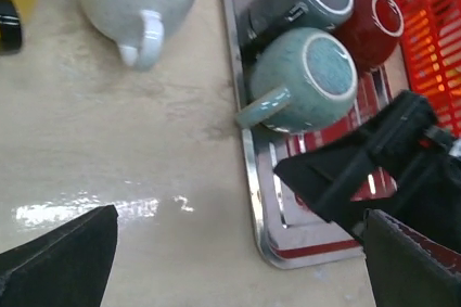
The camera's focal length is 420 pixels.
Operator: Need to move the gripper toward the dark red mug at (370, 28) — which way sideways should it go?
Robot: right
Operator: which way from the jaws is the teal mug at (305, 76) in the image, right or left?
Robot: right
Operator: Horizontally in the frame, is the metal tray at (282, 238) to the right or left of the hand?
Robot: right
Operator: In the image, is the teal mug at (305, 76) up or down from the metal tray at (282, 238)?
Robot: up
Operator: vertically in the picture, does the dark red mug at (370, 28) go down or up to reach the teal mug at (305, 76)?
Robot: down
